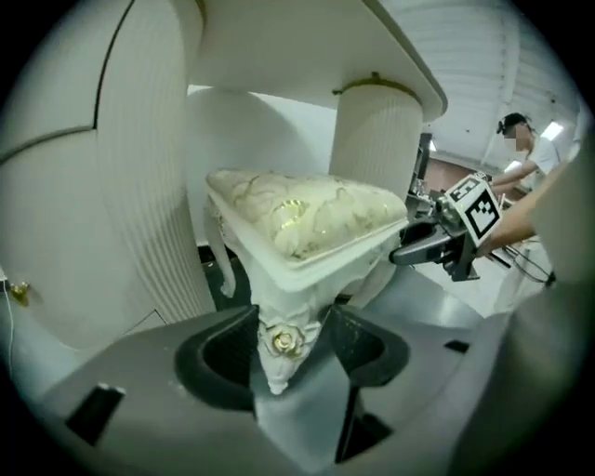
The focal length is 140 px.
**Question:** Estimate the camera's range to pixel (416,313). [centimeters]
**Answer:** 48.7 cm

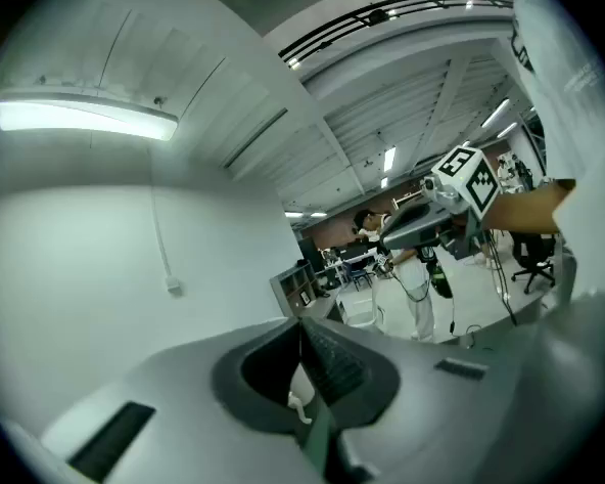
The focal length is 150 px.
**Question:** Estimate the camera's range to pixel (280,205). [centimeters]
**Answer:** 257.5 cm

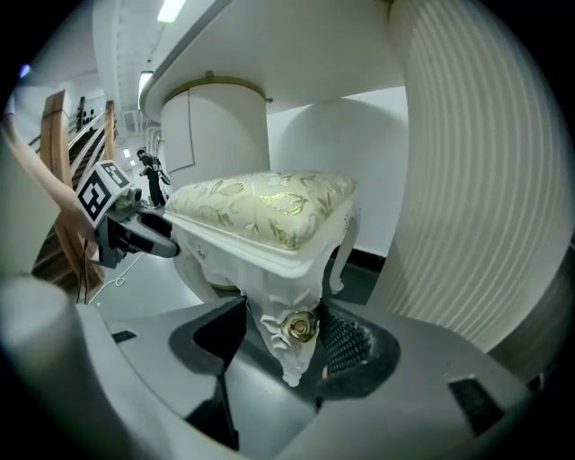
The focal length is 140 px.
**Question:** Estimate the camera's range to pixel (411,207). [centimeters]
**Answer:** 15.5 cm

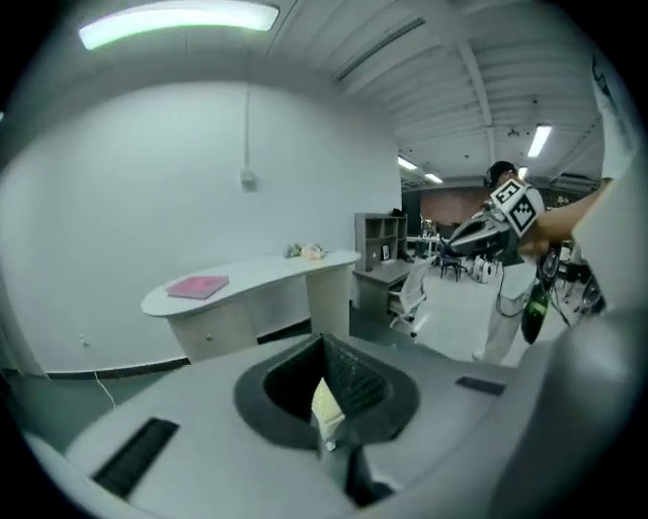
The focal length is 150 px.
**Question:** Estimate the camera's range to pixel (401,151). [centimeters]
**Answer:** 290.6 cm

